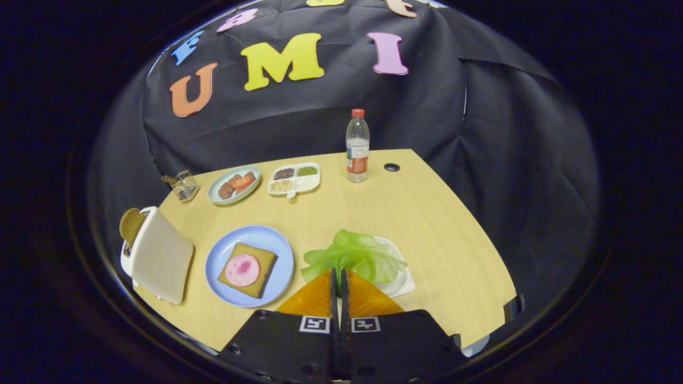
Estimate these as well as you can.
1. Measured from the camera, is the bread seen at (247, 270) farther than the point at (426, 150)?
No
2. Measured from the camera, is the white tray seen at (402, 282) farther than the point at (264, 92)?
No
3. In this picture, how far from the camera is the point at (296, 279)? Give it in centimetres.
I'd say 27 cm.
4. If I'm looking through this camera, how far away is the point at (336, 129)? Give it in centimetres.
73 cm, roughly.
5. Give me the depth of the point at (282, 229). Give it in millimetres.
373 mm or so.
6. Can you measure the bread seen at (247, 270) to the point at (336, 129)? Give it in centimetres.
Close to 71 cm.
